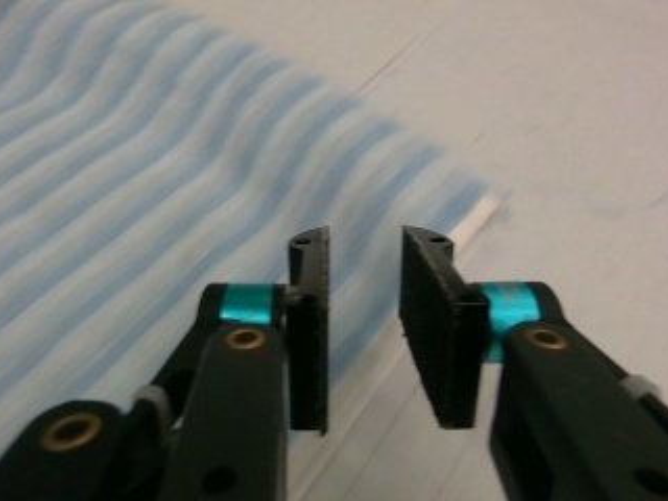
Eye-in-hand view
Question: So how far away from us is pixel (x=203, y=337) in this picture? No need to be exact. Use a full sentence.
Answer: Looking through the camera, pixel (x=203, y=337) is about 8 cm away.

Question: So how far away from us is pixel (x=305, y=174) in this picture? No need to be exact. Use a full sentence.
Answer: Looking through the camera, pixel (x=305, y=174) is about 18 cm away.

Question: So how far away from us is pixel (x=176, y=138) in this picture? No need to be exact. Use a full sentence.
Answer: Looking through the camera, pixel (x=176, y=138) is about 19 cm away.

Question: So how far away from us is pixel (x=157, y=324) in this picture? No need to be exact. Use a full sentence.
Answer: Looking through the camera, pixel (x=157, y=324) is about 15 cm away.

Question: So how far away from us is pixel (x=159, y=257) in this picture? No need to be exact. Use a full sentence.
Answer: Looking through the camera, pixel (x=159, y=257) is about 16 cm away.

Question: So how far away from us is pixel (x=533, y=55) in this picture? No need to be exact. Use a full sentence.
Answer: Looking through the camera, pixel (x=533, y=55) is about 23 cm away.

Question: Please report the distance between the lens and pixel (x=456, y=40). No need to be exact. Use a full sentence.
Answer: In this image, the depth of pixel (x=456, y=40) is roughly 24 cm.

